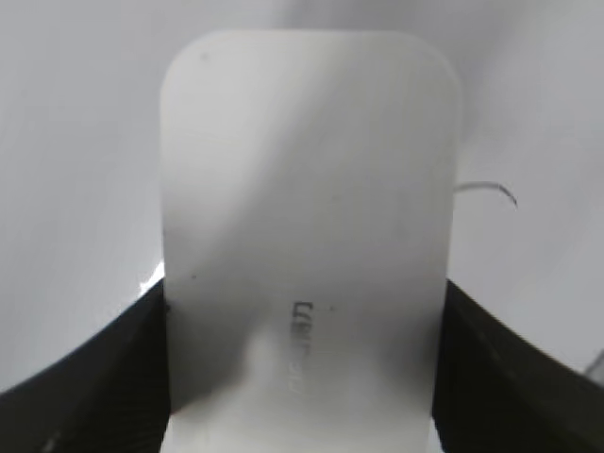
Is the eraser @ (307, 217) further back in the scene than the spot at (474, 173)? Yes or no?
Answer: No
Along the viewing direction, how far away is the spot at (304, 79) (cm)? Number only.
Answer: 9.0
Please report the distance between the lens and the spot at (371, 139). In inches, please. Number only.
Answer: 3.6
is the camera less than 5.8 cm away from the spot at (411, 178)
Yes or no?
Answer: No
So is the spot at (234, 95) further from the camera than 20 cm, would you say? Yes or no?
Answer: No
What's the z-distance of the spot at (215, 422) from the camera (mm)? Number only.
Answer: 103
